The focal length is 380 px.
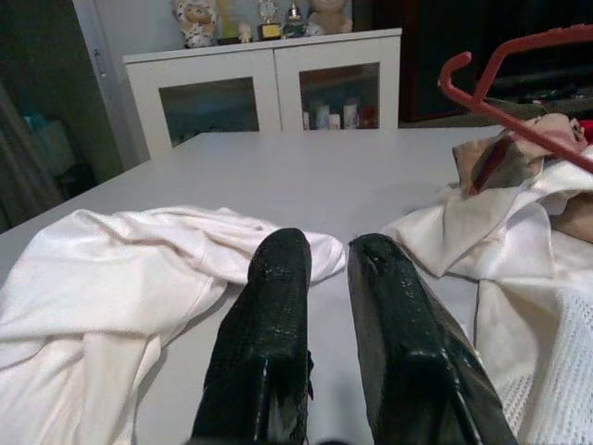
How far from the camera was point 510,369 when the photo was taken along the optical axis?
0.709ft

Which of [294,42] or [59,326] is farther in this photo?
[294,42]

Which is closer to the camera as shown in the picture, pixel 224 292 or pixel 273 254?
pixel 273 254

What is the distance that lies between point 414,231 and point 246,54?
85.4 cm

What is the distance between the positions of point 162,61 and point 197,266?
87.5cm

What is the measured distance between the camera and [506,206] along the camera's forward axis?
0.885ft

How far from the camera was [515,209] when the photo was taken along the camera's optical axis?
273mm

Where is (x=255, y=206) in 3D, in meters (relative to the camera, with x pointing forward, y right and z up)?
(0.477, -0.055, 0.022)

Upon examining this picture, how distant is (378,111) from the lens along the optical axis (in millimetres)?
1206

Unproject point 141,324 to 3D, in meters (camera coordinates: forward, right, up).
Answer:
(0.238, -0.100, -0.064)

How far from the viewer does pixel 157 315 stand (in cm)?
25.0

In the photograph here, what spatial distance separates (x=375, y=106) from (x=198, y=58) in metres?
0.56

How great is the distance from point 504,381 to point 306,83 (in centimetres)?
108.0

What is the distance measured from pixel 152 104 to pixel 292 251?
1.05 metres

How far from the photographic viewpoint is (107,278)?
0.25m

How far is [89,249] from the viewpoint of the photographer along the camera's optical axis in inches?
10.36

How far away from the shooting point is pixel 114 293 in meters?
0.24

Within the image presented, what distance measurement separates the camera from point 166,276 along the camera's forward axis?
0.27 metres

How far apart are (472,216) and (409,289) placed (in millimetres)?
253

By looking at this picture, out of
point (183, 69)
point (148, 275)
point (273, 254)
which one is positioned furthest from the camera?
point (183, 69)

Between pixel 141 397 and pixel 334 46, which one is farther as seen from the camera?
pixel 334 46

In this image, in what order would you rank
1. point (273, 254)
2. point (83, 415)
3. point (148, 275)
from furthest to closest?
point (148, 275) → point (83, 415) → point (273, 254)

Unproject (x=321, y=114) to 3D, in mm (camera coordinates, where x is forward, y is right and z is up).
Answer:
(1238, 77, 360)
